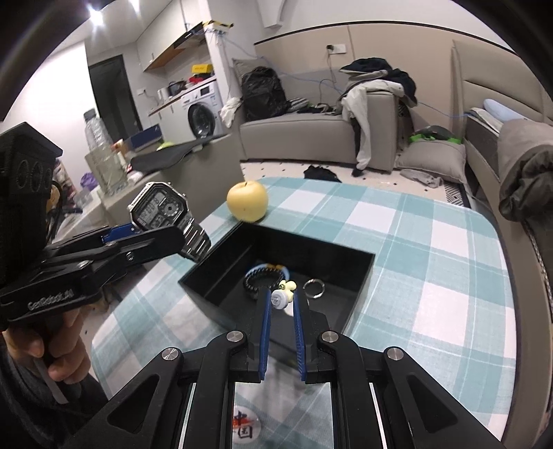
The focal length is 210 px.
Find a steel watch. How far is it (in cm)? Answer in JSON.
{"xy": [162, 210], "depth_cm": 12.5}
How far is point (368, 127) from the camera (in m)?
0.983
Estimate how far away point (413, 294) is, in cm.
21.9
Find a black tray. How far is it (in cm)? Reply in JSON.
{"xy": [359, 273], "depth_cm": 21.4}
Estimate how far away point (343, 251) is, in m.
0.208
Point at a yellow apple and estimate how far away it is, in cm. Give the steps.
Pixel: (247, 200)
Endpoints: (226, 201), (268, 201)
Apparent size = 268 - 226 = 42 px
True size ≈ 7.4 cm
Depth = focal length * true size / apparent size = 210 * 7.4 / 42 = 37.0 cm
